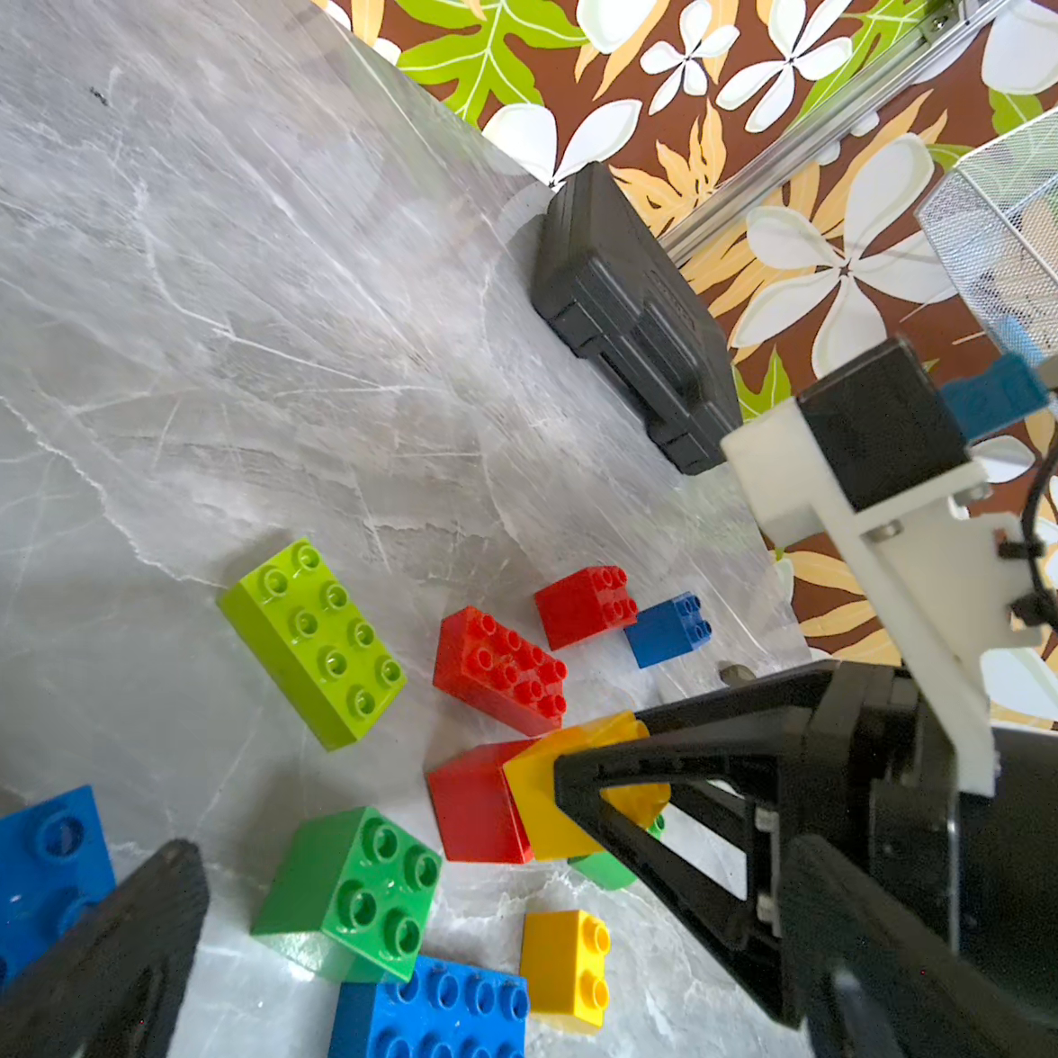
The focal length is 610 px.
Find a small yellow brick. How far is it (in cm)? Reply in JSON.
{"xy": [567, 967], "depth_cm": 22.1}
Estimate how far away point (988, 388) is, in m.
0.13
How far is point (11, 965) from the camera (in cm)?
10.8
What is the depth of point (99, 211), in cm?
23.1
